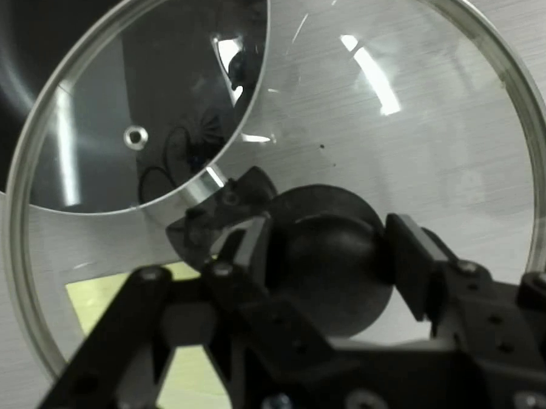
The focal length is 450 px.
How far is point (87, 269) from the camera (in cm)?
42.3
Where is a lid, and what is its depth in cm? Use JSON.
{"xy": [338, 79], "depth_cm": 37.5}
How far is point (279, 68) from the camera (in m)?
0.370
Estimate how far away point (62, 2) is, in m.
0.357
